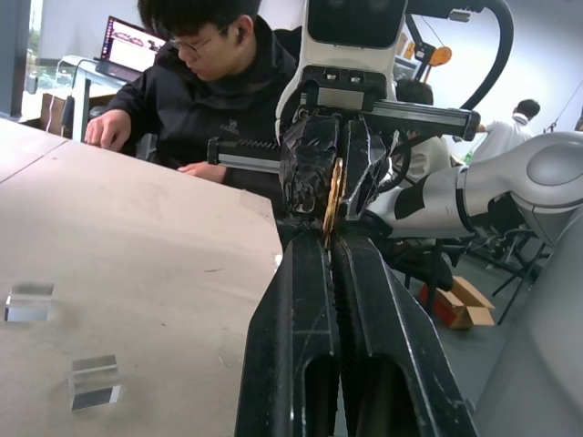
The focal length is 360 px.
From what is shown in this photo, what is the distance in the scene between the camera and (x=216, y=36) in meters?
0.738

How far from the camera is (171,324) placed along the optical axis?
12.81 inches

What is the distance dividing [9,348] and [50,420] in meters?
0.066

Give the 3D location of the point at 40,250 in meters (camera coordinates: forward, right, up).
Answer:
(0.349, -0.247, -0.031)

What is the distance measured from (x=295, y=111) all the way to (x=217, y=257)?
31.7 centimetres

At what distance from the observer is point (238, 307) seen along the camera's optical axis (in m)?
0.381

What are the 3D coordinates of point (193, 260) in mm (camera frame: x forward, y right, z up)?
(430, -119, -50)

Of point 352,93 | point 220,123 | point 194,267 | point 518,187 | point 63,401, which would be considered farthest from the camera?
point 220,123

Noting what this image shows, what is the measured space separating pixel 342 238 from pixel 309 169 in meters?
0.025

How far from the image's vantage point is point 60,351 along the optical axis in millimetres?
260

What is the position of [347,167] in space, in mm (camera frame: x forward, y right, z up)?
(104, 15, 15)

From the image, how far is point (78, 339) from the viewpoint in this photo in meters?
0.276

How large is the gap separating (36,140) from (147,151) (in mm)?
319

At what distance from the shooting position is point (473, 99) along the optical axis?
206 millimetres

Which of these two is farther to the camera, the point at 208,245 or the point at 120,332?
the point at 208,245

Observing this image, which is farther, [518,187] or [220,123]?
[220,123]

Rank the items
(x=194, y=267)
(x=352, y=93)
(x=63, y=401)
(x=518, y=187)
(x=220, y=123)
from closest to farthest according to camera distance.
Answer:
(x=352, y=93) → (x=63, y=401) → (x=518, y=187) → (x=194, y=267) → (x=220, y=123)

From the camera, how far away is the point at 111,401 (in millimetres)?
243

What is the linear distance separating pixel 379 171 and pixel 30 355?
27.4cm

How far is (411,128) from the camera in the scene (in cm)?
16.2

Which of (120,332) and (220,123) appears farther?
(220,123)

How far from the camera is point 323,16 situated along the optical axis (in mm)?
164

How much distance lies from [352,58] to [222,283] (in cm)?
30.1
